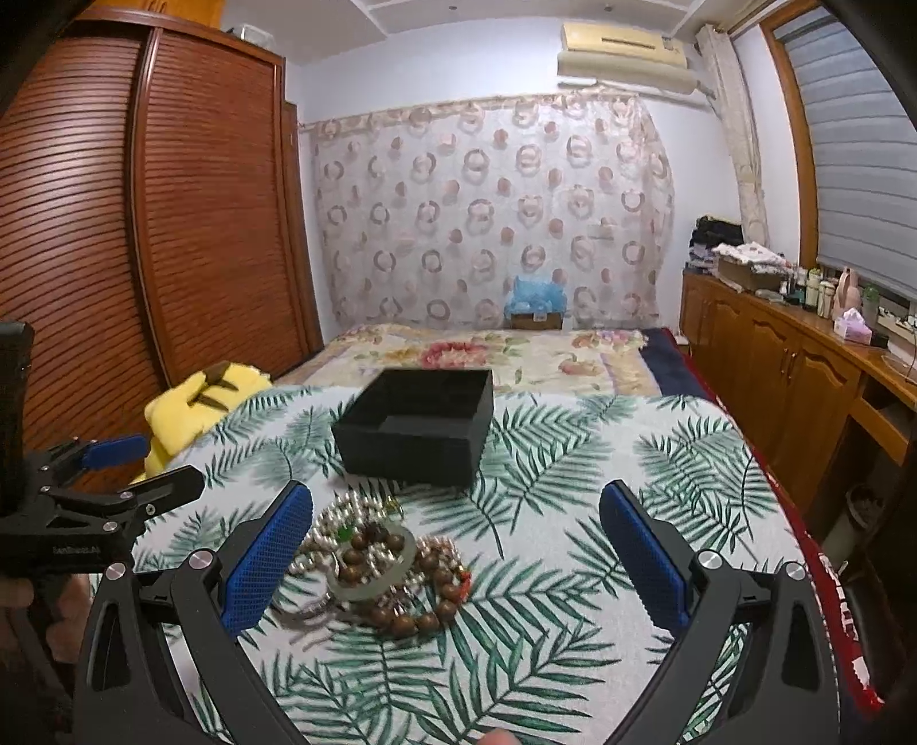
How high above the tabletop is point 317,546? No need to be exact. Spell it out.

Zero centimetres.

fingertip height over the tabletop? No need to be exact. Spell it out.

Twelve centimetres.

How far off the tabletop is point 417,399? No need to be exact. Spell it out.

Two centimetres.

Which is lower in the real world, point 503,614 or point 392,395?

Point 503,614.

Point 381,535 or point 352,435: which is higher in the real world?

Point 352,435.

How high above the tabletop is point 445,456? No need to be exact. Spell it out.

Four centimetres.

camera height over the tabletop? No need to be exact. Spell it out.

Twenty-one centimetres.

